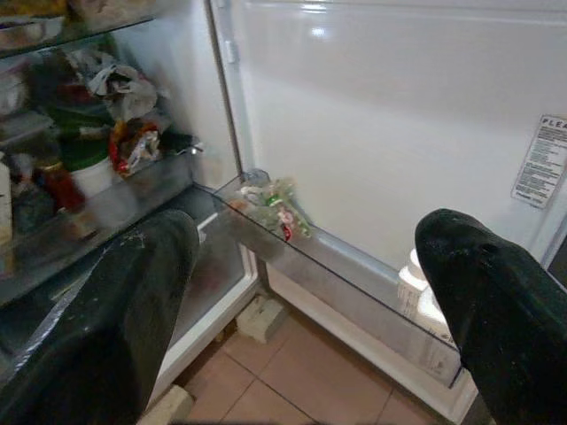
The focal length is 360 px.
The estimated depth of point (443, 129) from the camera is 37 cm.
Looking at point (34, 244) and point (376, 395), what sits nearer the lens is point (34, 244).
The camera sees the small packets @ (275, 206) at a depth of 60 cm.
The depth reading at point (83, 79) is 67 cm.
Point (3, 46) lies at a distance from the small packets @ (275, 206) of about 43 cm.
